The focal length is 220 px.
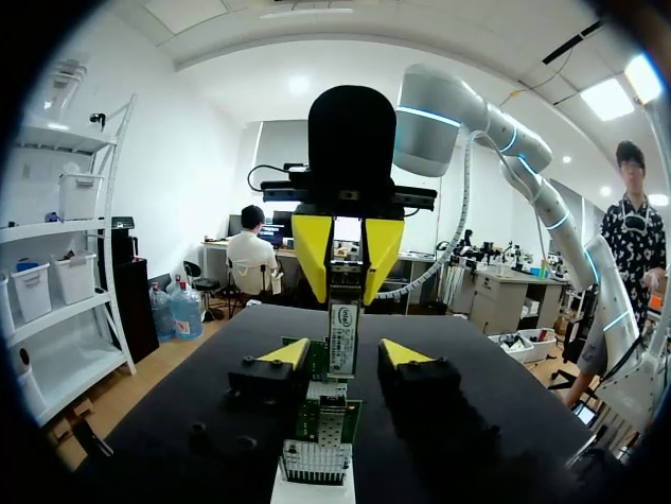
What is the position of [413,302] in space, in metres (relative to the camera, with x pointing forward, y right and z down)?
(2.842, 1.062, 0.689)

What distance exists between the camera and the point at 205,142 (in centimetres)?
220.6

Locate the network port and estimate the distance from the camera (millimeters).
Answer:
(331, 422), 102 millimeters

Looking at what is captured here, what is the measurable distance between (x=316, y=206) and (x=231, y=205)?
340.0 centimetres

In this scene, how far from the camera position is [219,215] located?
2835mm

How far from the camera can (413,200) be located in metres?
0.163

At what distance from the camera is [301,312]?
628 mm

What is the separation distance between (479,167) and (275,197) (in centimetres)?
349.4

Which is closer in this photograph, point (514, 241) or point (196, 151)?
point (196, 151)

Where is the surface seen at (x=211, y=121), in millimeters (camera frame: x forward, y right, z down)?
(2189, -1612, -1683)

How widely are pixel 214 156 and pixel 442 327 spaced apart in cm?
310.1

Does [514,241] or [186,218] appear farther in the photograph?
[514,241]

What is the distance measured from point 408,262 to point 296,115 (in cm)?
256.8

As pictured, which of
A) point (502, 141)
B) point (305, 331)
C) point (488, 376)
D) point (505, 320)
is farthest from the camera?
point (505, 320)

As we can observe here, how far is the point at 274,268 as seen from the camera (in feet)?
7.003

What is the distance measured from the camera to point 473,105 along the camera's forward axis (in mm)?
230

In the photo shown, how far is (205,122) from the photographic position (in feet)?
6.829

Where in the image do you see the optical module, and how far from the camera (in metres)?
(341, 339), 0.098 metres

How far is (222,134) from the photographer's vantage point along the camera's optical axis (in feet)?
8.179
